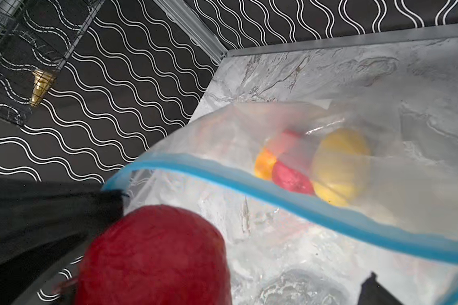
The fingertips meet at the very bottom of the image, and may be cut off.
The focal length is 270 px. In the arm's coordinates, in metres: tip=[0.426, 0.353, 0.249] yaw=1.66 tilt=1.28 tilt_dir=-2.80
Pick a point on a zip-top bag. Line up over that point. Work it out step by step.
Zip-top bag: at (438, 158)
Spot straight below the gripper: (222, 295)
Offset right in the picture ≈ 0.099 m
Offset up in the picture ≈ 0.144 m
Picture right, in the arm's axes = (cos(yaw), sin(yaw)) = (cos(1.66), sin(1.66)) = (-0.089, 0.996)
Picture up, in the arm's axes = (-sin(yaw), cos(yaw)) = (-0.996, -0.089)
Move = offset right × picture right + offset up × picture up = 0.099 × (-0.089, 0.996) + 0.144 × (-0.996, -0.089) = (-0.152, 0.086) m
Goal = tip + move = (0.426, 0.353) + (-0.152, 0.086) = (0.274, 0.439) m
Distance to move = √((-0.152)² + 0.086²) = 0.175 m
Already lined up (within 0.02 m)? 0.175 ≥ 0.02, so no
